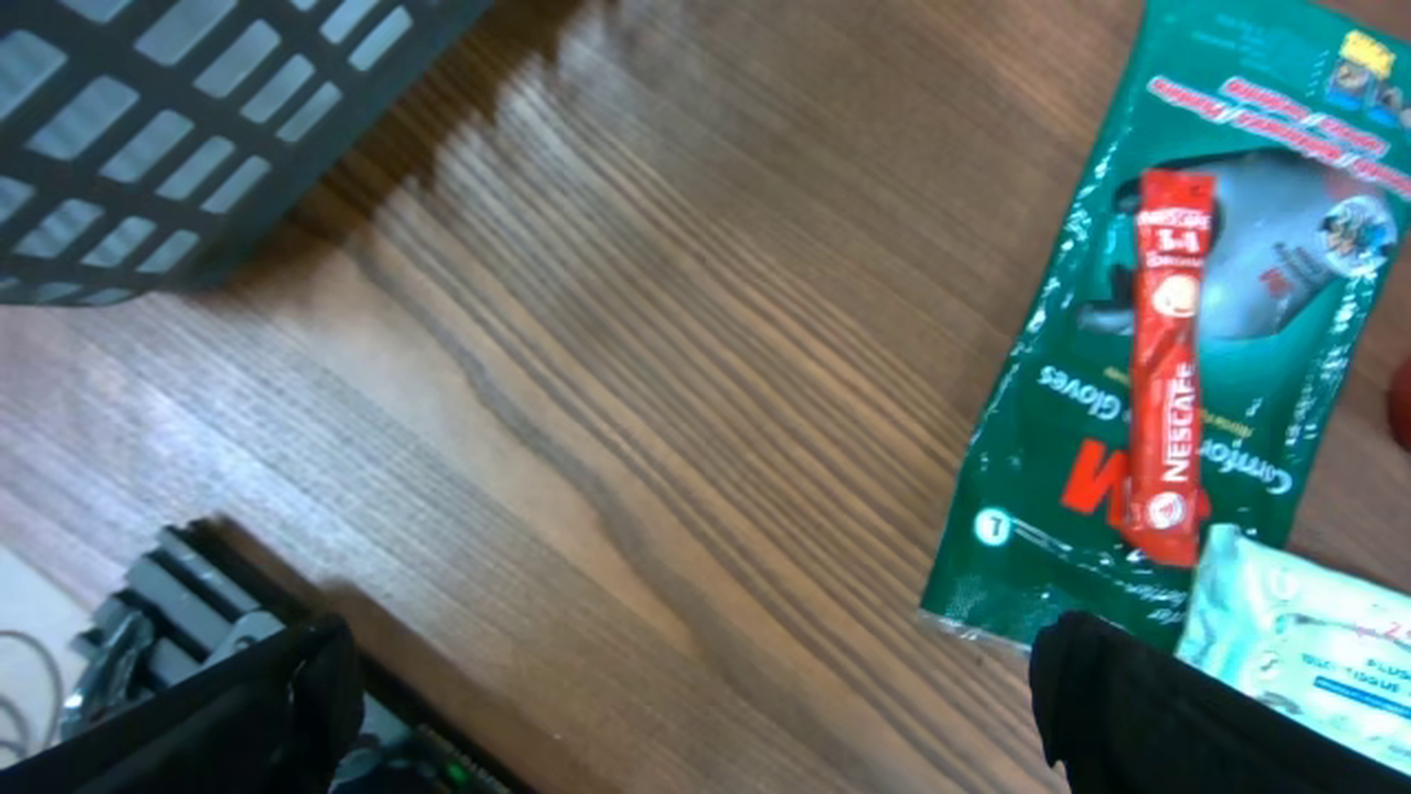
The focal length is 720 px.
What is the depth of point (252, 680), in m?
0.07
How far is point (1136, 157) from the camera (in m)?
0.29
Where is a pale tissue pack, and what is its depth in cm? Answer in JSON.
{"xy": [1295, 629], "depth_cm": 26.5}
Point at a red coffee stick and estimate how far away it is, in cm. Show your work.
Pixel: (1178, 195)
Edges: (1159, 560), (1177, 172)
Size in pixels = √((1177 − 1159)² + (560 − 172)²) = 388 px
True size ≈ 15.4 cm
Distance from the camera = focal length × true size ÷ size in pixels = 720 × 15.4 ÷ 388 = 28.6 cm
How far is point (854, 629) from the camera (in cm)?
29.6
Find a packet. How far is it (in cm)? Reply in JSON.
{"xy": [1262, 87], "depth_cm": 28.7}
